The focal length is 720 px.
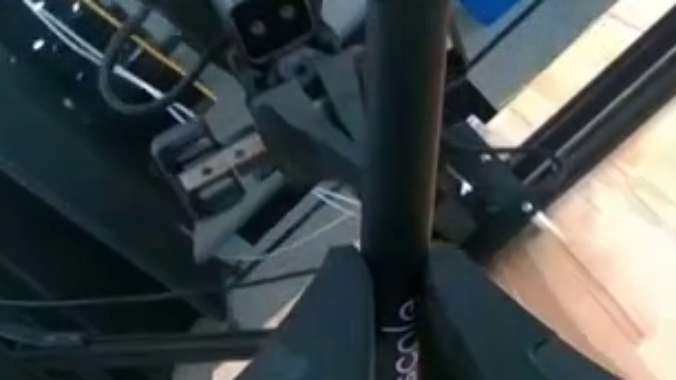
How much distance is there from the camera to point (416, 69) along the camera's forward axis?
3.39 inches

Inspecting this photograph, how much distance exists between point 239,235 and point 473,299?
35.74 inches

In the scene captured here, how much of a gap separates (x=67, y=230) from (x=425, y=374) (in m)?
2.773

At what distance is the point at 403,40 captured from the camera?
8.5cm

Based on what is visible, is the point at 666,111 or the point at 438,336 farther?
the point at 666,111

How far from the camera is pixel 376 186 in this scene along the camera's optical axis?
0.310ft

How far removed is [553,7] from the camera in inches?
111.55

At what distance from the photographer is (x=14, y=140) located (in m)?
2.569

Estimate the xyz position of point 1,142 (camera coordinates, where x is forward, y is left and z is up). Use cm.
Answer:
(249.8, 120.3, 17.0)

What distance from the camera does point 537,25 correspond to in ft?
9.278

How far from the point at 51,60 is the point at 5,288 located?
1.195 meters

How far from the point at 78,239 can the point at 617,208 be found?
8.032ft

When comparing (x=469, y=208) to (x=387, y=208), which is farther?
(x=469, y=208)

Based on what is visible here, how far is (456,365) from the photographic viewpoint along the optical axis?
73 mm

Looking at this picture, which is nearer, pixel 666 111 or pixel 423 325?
pixel 423 325

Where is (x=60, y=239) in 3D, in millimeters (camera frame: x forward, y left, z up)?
(2647, 1037, -184)

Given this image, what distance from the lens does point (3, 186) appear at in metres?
2.544

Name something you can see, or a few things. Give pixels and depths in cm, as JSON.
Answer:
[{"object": "pen", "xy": [403, 40], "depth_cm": 8.5}, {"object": "barrel", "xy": [392, 332], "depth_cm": 9.5}]
